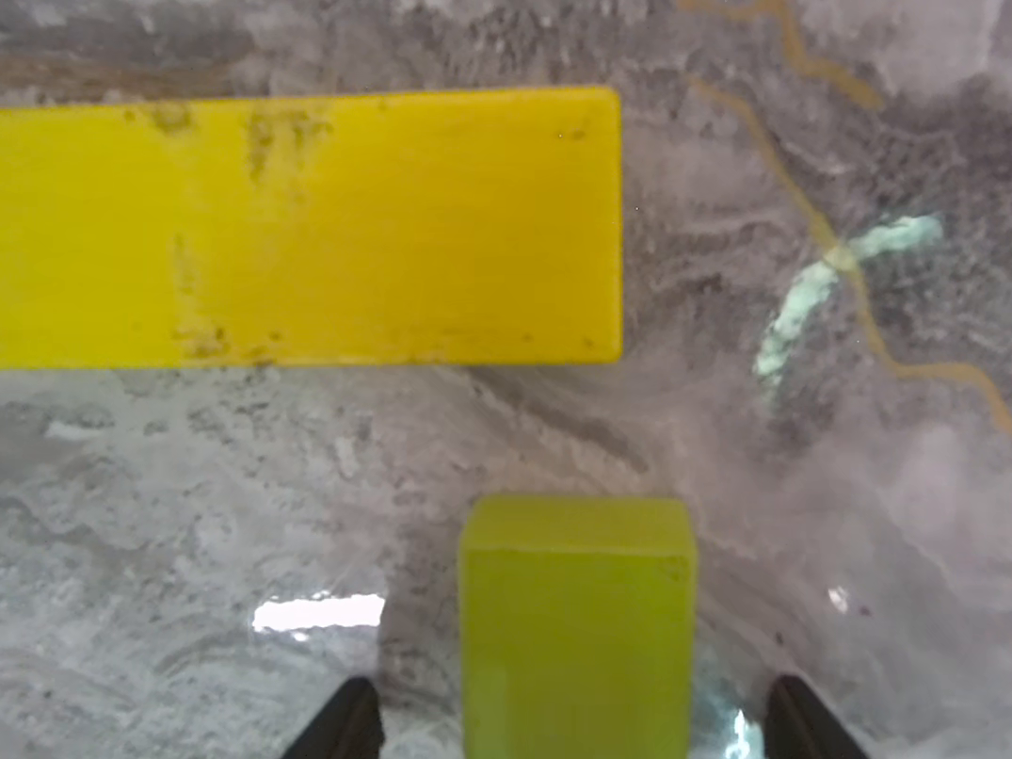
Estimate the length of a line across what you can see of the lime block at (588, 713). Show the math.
Real span ≈ 2.9 cm
Opposite edges: (463, 713), (689, 713)
Span in pixels = 689 − 463 = 226 px
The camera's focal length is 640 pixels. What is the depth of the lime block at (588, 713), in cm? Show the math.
Depth = focal length × real span ÷ span in pixels = 640 × 2.9 ÷ 226 = 8.2 cm
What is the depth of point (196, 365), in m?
0.076
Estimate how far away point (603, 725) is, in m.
0.083
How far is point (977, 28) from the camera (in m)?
0.078
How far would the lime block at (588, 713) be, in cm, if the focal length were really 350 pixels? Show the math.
Depth = focal length × real span ÷ span in pixels = 350 × 2.9 ÷ 226 = 4.5 cm
